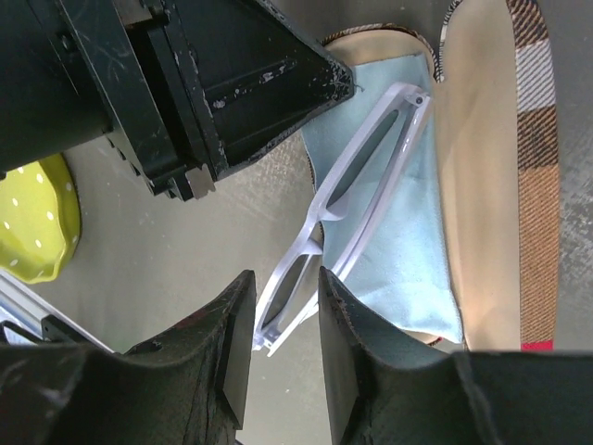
> How far away does the point at (176,83) sit from the point where this was shot? Roughly is fine.
4 inches.
> If you stretched a string from the point at (156,120) straight to the point at (473,324), how long would it be? Roughly is fine.
7 inches.
> How big is the depth gap between the point at (150,309) and the point at (435,112)? Roughly is fine.
7 inches.
> Depth-wise, the point at (156,120) or the point at (473,324): which comes first?
The point at (156,120).
> the point at (310,399) further than 5.2 inches from cam
Write 1 for yes and 0 for no.
1
> What's the distance to the point at (205,136) from the camera position? Roughly is fine.
5 inches.
> What is the true 3D distance from the point at (176,83) to the point at (150,309)? Roughly is fine.
10 inches.
